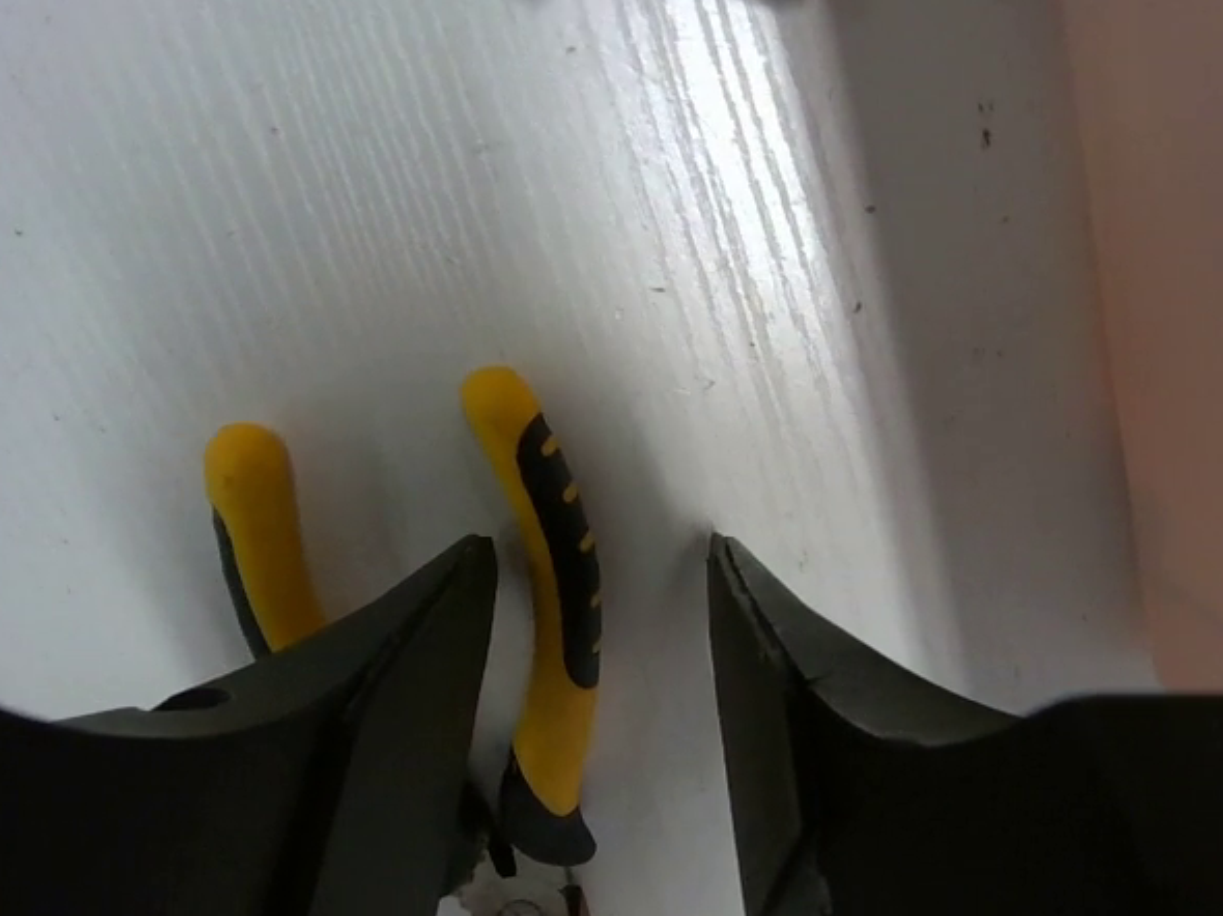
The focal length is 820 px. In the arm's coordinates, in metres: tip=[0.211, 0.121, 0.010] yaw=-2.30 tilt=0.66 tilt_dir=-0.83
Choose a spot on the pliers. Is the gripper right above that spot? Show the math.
Pliers: pixel (523, 900)
Going straight down, the gripper lands at: (598, 556)
Gap right in the picture ≈ -0.015 m
Gap up in the picture ≈ -0.071 m
Picture right, in the arm's axes = (cos(yaw), sin(yaw)) = (cos(-2.30), sin(-2.30)) = (-0.666, -0.746)
Picture up, in the arm's axes = (-sin(yaw), cos(yaw)) = (0.746, -0.666)
Move = gap right × picture right + gap up × picture up = -0.015 × (-0.666, -0.746) + (-0.071) × (0.746, -0.666) = (-0.043, 0.058) m
Target = tip + move = (0.211, 0.121) + (-0.043, 0.058) = (0.168, 0.179) m
Length of the move = √((-0.043)² + 0.058²) = 0.072 m
Lined up (within 0.02 m)? 0.072 ≥ 0.02, so no
